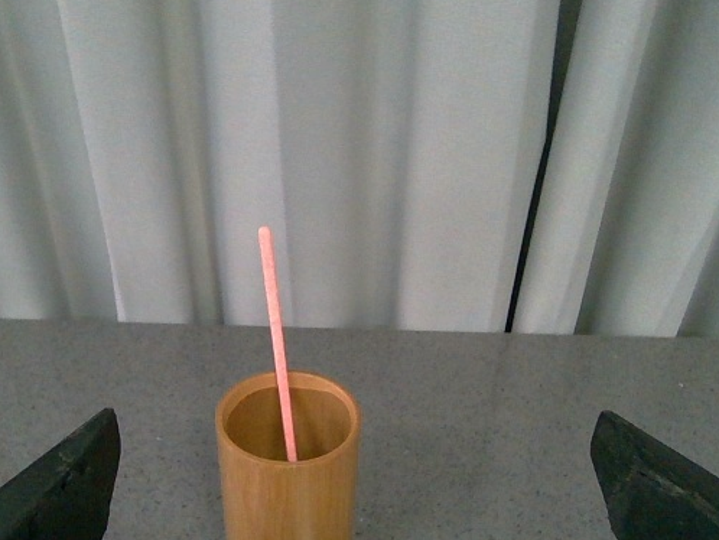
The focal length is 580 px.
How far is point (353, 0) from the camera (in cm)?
49.8
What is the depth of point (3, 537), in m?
0.069
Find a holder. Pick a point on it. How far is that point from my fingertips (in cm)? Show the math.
Where the fingertips would meet: at (343, 426), depth: about 10.0 cm
Holder: at (285, 498), depth: about 30.1 cm
Ahead = object depth - fingertip depth = 30.1 - 10.0 = 20.1 cm
Right of the fingertips: about -1.5 cm
Down from the fingertips: about 8.3 cm
Distance = sqrt(ahead^2 + right^2 + down^2) = sqrt(20.1^2 + (-1.5)^2 + 8.3^2) = 21.8 cm
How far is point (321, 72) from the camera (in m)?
0.517
